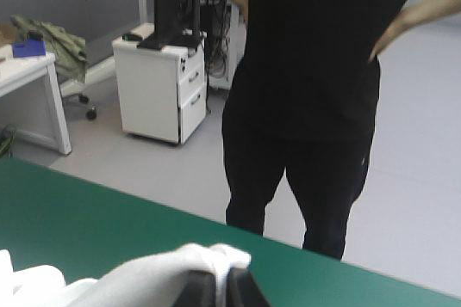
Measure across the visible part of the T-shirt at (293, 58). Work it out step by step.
True size ≈ 32.7 cm
Endpoints: (246, 48), (379, 77)
Size in pixels = √((379 - 246)² + (77 - 48)²) = 136 px
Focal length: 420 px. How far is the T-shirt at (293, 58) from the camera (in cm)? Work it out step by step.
Depth = focal length × true size / size in pixels = 420 × 32.7 / 136 = 101.0 cm
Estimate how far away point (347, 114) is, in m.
1.05
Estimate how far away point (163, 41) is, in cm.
235.0
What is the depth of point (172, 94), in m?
2.46
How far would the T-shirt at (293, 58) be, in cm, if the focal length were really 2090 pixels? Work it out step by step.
Depth = focal length × true size / size in pixels = 2090 × 32.7 / 136 = 502.5 cm
